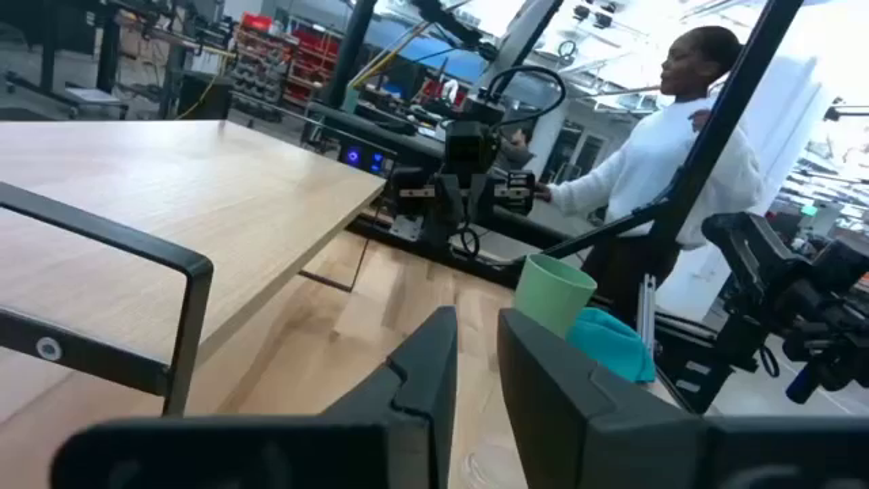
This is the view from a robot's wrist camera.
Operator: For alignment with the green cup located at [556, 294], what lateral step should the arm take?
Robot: Right 12.5 cm
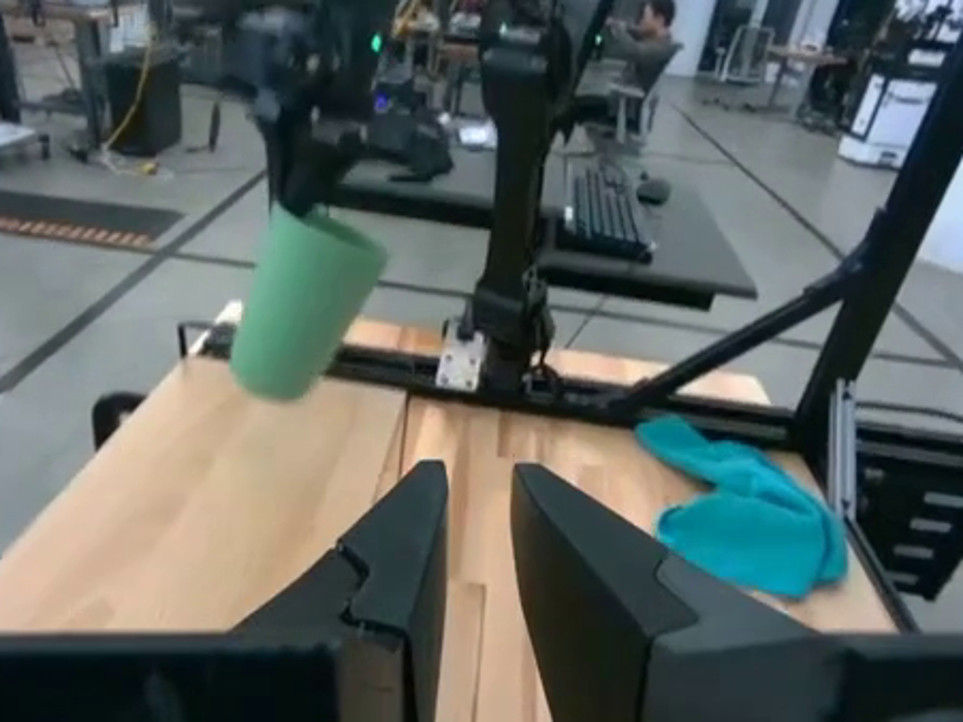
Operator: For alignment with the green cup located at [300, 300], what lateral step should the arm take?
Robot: Left 9.1 cm
